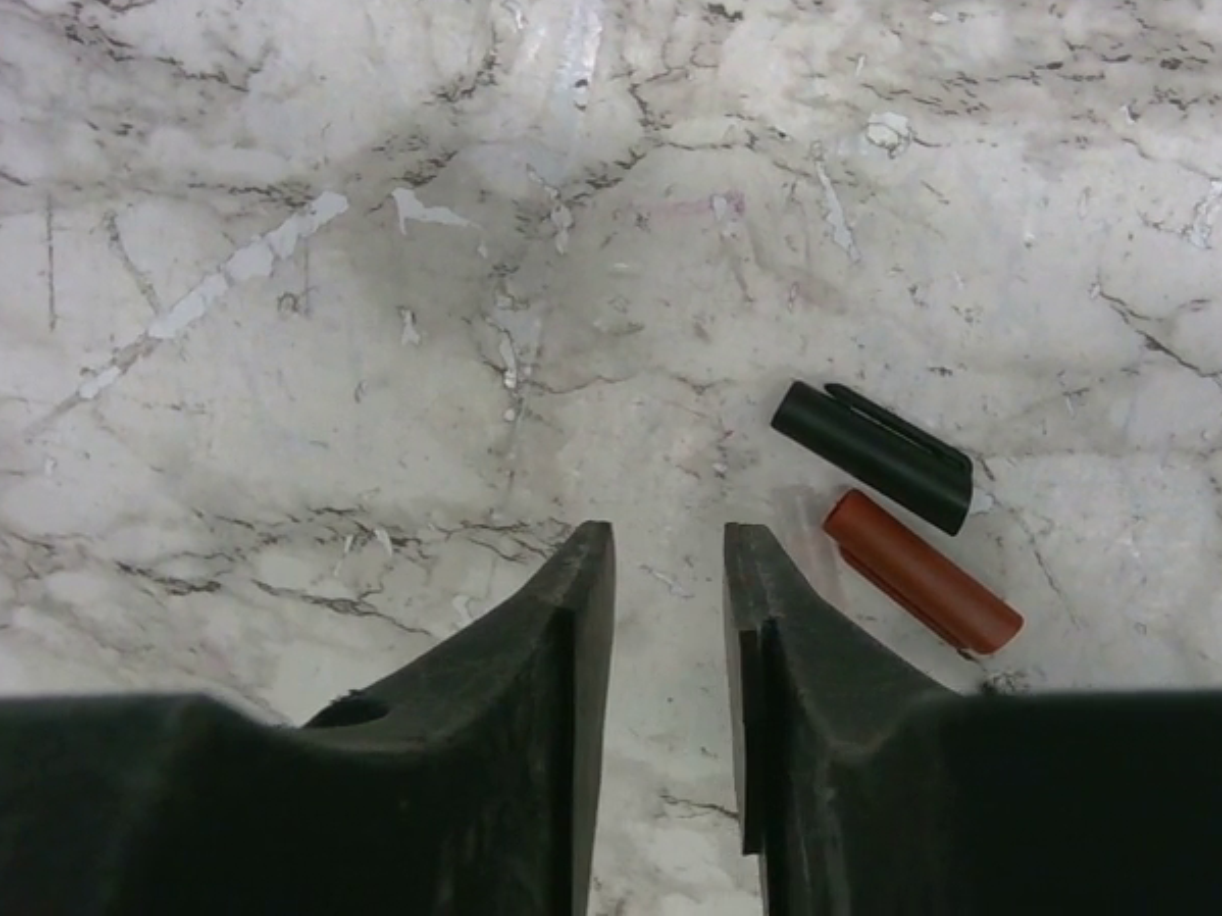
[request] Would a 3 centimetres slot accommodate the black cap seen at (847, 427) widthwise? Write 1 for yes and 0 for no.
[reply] 1
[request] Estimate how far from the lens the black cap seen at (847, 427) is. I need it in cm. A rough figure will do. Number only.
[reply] 17
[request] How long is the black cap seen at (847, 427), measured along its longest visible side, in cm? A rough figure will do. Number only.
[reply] 4
